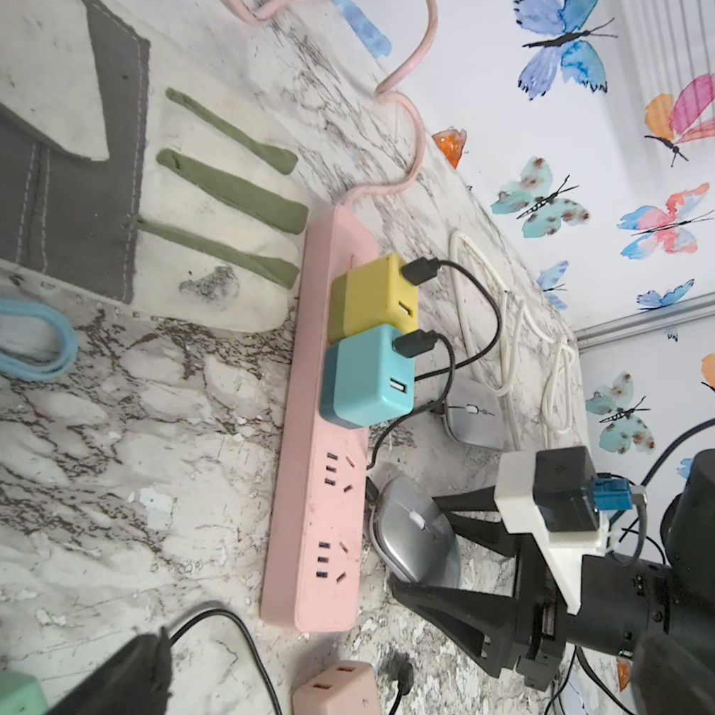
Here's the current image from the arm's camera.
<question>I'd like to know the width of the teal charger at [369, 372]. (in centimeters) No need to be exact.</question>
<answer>Probably around 5 cm.</answer>
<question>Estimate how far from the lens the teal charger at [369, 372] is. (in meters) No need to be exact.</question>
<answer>The teal charger at [369, 372] sits about 0.23 m away.</answer>
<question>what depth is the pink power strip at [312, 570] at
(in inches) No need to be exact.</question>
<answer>It's 9 in away.</answer>
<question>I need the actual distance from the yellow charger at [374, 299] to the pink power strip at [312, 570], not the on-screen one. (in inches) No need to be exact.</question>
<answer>Just about 5 in.</answer>
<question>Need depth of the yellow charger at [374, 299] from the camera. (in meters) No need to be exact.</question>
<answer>Approximately 0.25 m.</answer>
